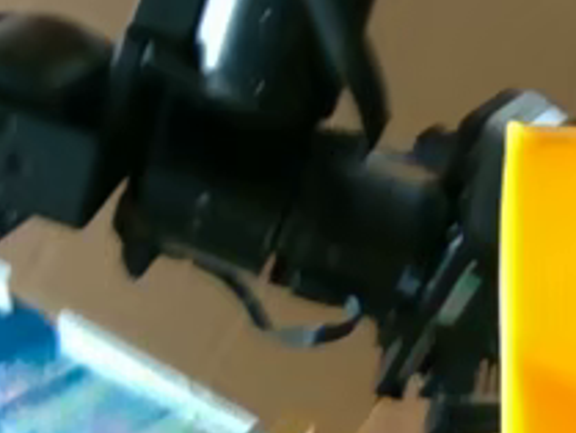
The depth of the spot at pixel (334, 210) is 32 cm.
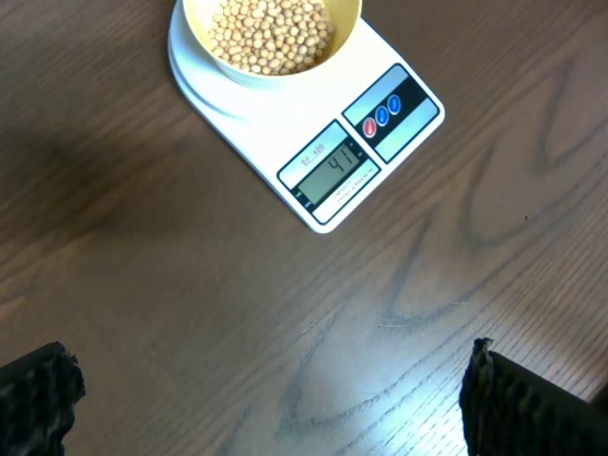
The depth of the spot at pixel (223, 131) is 32 cm.
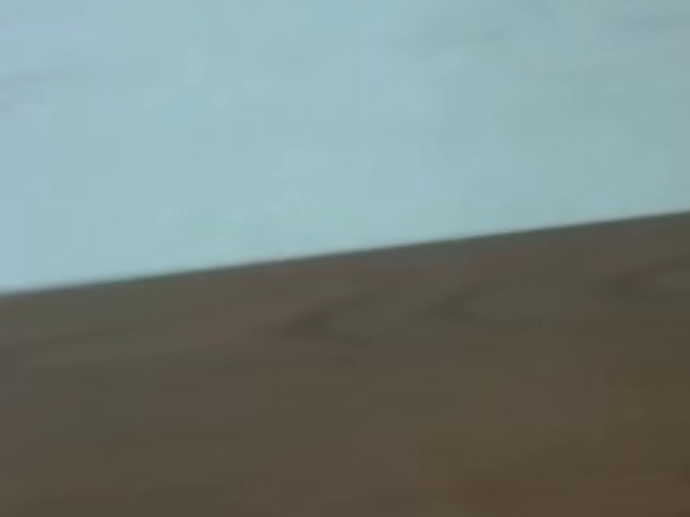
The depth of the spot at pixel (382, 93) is 60 cm.
